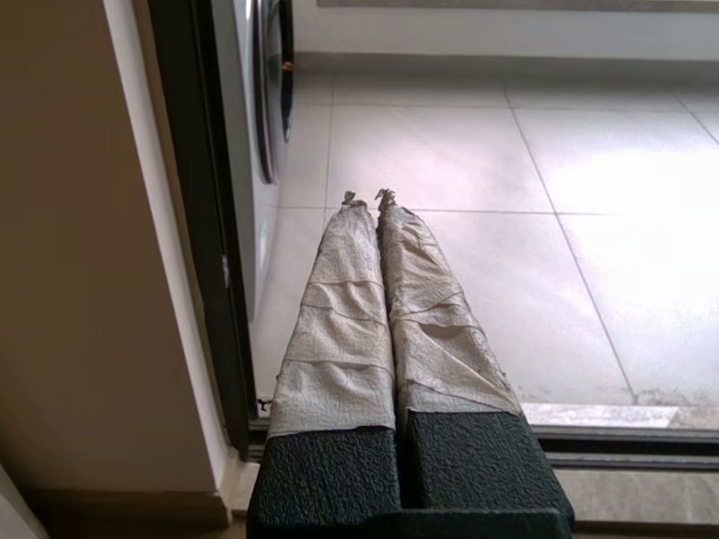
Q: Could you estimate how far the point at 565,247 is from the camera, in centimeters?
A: 162.7 centimeters.
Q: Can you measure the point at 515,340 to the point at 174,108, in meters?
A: 1.002 meters.
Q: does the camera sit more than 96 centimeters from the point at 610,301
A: Yes.
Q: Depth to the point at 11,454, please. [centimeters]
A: 92.6 centimeters.
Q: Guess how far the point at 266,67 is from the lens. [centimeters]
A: 111.3 centimeters.
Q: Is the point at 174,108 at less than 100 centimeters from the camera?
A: Yes.
